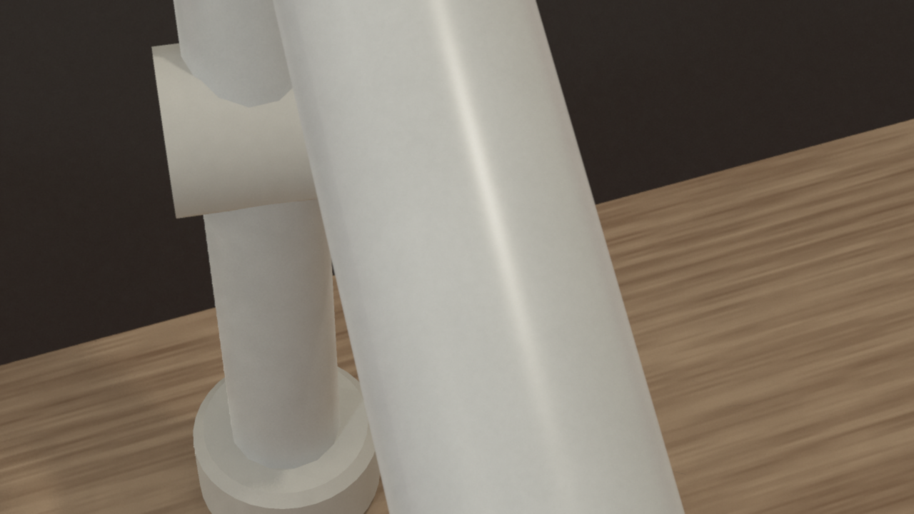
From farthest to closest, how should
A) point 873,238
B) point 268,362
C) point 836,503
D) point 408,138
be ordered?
point 873,238, point 836,503, point 268,362, point 408,138

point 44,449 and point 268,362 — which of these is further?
point 44,449

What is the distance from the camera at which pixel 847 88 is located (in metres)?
1.40

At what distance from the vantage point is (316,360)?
64.9 cm

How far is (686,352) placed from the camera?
0.77 m

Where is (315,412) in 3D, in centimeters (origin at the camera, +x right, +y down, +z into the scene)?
(-4.9, 5.4, 67.0)

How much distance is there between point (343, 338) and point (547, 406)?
1.709ft

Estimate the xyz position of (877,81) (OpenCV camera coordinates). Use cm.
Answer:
(30.7, -12.8, 140.1)

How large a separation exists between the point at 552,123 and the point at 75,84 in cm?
88.7

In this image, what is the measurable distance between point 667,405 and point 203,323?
0.619ft

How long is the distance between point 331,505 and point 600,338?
44.0cm

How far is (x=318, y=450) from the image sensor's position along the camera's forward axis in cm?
68.7

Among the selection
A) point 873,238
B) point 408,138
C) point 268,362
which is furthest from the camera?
point 873,238

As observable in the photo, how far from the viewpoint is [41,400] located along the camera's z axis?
74.9cm

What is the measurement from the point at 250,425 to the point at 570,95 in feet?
2.16

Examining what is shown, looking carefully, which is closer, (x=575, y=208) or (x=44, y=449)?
(x=575, y=208)

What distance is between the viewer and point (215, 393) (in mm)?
709

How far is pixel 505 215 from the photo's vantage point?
264 millimetres

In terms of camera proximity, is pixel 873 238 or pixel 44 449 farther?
pixel 873 238

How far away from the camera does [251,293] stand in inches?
24.06

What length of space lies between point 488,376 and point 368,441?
1.469ft

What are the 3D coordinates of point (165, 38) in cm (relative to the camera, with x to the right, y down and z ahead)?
(-17.1, -12.8, 112.5)

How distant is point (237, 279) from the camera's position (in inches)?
23.97
